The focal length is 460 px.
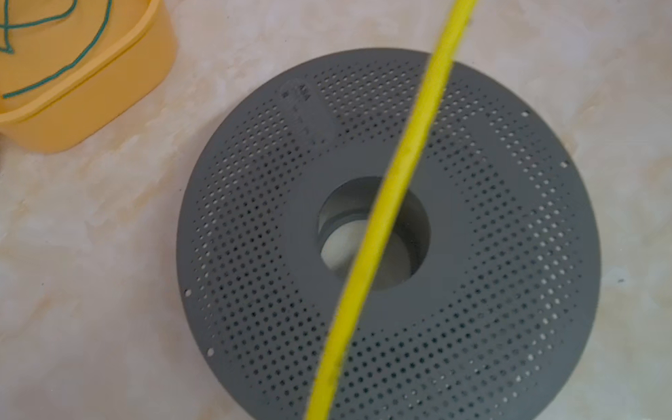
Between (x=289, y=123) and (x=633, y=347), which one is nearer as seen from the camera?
(x=289, y=123)

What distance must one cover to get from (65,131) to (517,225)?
0.288 metres

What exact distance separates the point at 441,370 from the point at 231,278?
0.339 feet

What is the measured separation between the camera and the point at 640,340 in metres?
0.279

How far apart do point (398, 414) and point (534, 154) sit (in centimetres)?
13.4

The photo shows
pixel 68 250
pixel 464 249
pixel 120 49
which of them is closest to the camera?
pixel 464 249

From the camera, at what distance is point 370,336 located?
8.33 inches

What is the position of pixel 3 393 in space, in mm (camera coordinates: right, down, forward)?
(-216, 111, 261)

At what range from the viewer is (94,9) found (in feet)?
1.179

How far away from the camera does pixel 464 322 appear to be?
0.703 feet

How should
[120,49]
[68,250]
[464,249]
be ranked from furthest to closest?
1. [68,250]
2. [120,49]
3. [464,249]

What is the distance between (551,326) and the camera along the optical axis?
0.214m

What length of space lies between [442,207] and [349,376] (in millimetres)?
88

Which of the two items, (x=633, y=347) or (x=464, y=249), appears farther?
(x=633, y=347)

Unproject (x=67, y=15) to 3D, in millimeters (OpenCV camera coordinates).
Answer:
(-227, -153, 358)

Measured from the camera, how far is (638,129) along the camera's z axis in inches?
12.71

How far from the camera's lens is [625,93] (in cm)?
33.2

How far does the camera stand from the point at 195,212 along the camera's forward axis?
23.2 cm

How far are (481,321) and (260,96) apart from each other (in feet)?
0.512

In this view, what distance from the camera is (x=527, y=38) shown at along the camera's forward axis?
1.141ft

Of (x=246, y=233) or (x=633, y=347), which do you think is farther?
(x=633, y=347)

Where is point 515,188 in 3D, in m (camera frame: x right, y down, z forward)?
(0.083, -0.009, 0.236)

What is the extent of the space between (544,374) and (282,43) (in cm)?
26.6
